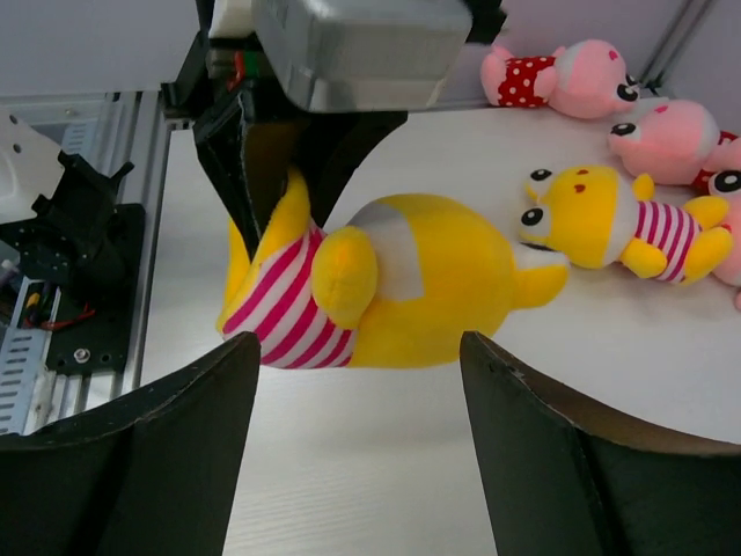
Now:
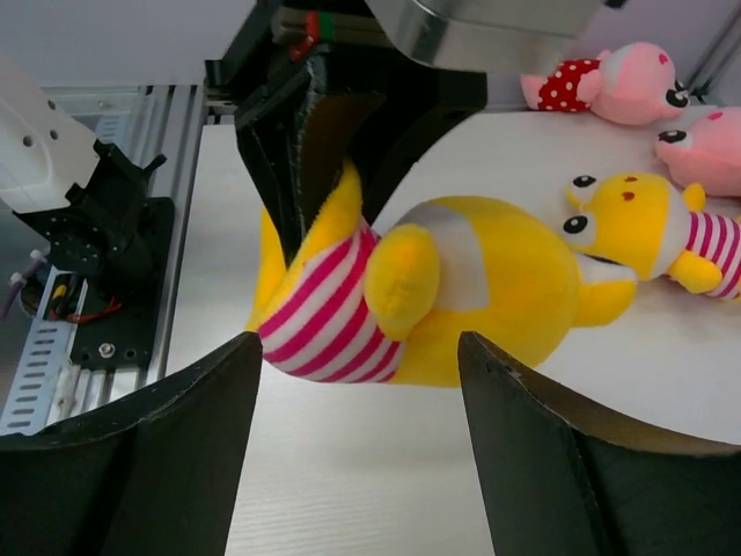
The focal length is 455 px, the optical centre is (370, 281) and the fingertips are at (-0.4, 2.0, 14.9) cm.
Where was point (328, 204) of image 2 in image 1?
[277, 210]
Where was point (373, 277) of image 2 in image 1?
[316, 275]
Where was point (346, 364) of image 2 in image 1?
[304, 352]
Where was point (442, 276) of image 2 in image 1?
[380, 271]
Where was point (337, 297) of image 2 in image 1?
[290, 292]
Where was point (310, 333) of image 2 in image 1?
[270, 325]
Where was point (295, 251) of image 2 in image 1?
[254, 253]
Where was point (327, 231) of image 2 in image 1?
[278, 234]
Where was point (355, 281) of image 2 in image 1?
[306, 278]
